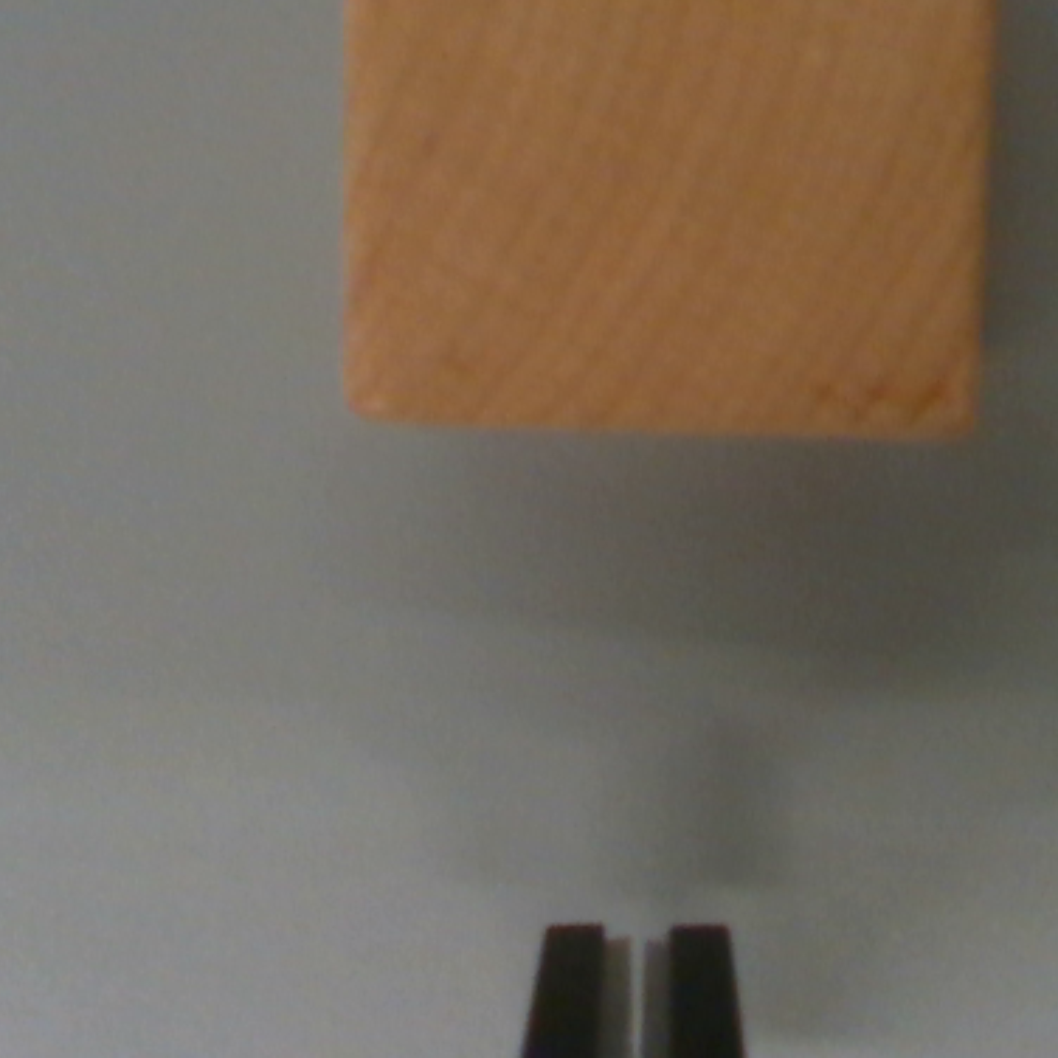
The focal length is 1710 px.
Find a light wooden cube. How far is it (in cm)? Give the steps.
Position in the image: (671, 23)
Edges: (346, 97), (988, 116)
Span in the image = √((988 - 346)² + (116 - 97)²) = 642 px
Actual span ≈ 4.4 cm
Distance from the camera = focal length × actual span / span in the image = 1710 × 4.4 / 642 = 11.7 cm
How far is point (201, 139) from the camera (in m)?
0.16
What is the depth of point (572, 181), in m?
0.12
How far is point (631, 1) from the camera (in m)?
0.12
